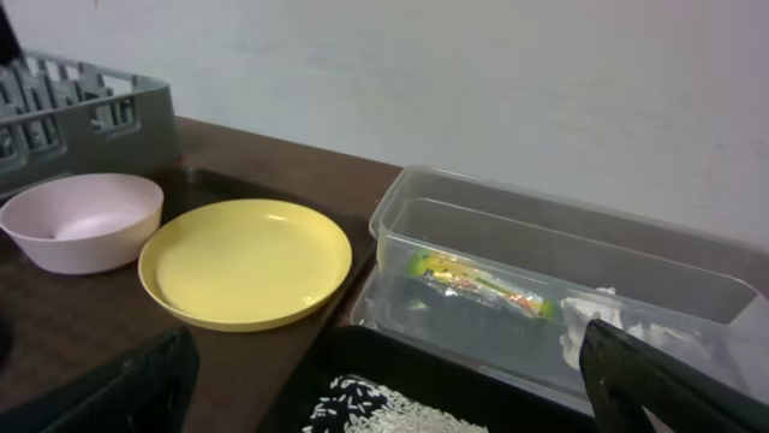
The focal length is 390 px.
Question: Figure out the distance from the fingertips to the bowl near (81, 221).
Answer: 42.2 cm

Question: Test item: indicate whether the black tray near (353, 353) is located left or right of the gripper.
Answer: left

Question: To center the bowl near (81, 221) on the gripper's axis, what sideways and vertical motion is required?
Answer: 30.4 cm to the left, 9.7 cm down

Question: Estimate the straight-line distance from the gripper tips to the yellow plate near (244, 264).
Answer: 30.5 cm

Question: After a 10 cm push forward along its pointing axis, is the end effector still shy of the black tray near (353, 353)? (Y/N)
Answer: Y

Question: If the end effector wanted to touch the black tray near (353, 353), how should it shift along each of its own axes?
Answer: 2.1 cm to the left, 13.9 cm down, 14.6 cm forward

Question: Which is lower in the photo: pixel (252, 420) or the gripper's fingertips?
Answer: pixel (252, 420)

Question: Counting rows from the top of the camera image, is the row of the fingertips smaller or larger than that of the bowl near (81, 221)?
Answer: larger

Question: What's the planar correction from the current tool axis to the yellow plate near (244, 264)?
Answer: 13.1 cm to the left, 12.5 cm down

